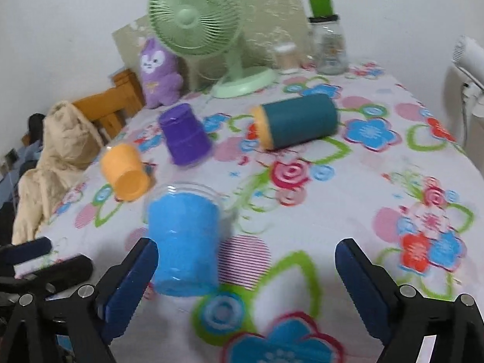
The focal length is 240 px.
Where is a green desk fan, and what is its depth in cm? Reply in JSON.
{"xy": [194, 4], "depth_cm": 36.8}
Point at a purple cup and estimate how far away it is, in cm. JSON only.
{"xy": [188, 143], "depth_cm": 32.5}
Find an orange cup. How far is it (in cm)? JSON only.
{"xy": [122, 166], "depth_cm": 30.2}
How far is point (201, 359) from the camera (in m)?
0.139
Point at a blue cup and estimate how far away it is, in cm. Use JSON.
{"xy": [182, 212], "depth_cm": 17.9}
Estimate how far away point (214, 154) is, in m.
0.358
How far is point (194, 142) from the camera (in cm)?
32.9
